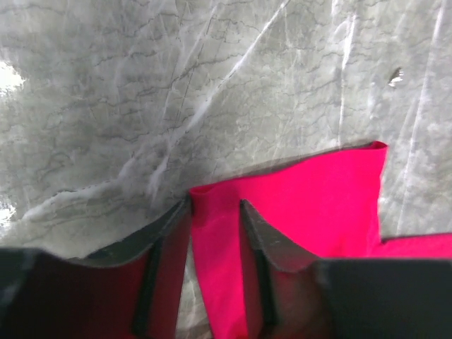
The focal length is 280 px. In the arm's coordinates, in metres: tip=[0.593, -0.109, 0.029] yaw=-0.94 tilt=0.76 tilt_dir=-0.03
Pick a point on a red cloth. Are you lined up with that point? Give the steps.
Red cloth: at (320, 200)
Where the gripper would land if lowered vertically: (208, 199)
Gap right in the picture ≈ 0.093 m
Gap up in the picture ≈ -0.020 m
Picture right, in the arm's axes = (cos(yaw), sin(yaw)) = (cos(-0.94), sin(-0.94)) = (0.590, -0.808)
Picture up, in the arm's axes = (-sin(yaw), cos(yaw)) = (0.808, 0.590)
Move = gap right · picture right + gap up · picture up = 0.093 · (0.590, -0.808) + (-0.020) · (0.808, 0.590) = (0.039, -0.087) m
Target = tip + move = (0.593, -0.109) + (0.039, -0.087) = (0.632, -0.196) m
Distance to move = √(0.039² + (-0.087)²) = 0.095 m
Lined up (within 0.02 m)? 0.095 ≥ 0.02, so no
